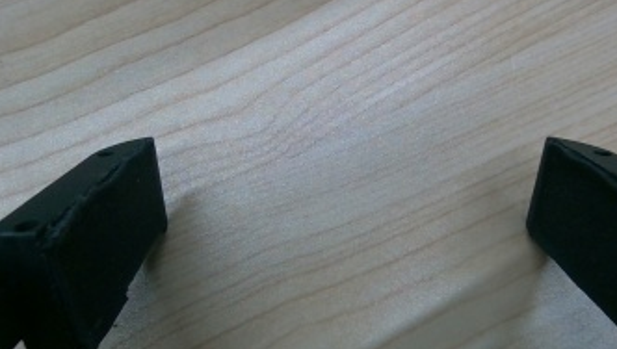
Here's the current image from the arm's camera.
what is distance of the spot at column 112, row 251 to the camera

I'd say 72 millimetres.

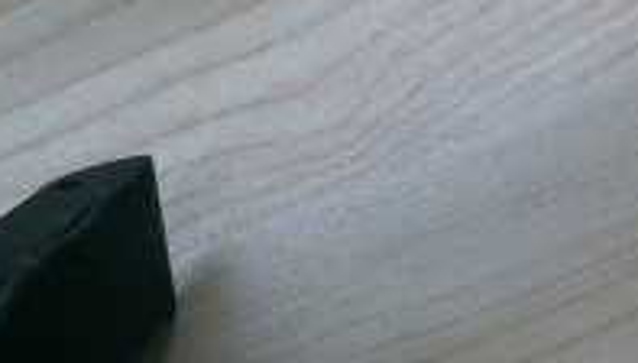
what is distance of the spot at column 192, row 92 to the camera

I'd say 122 millimetres.

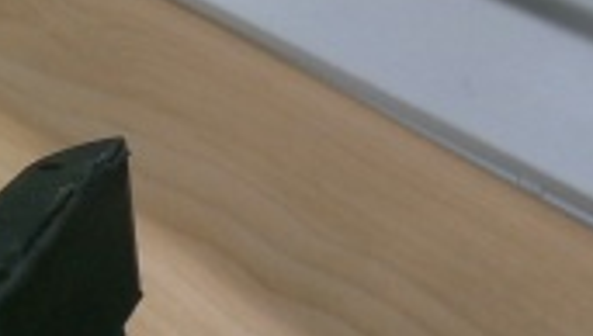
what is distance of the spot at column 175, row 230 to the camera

I'd say 280 millimetres.

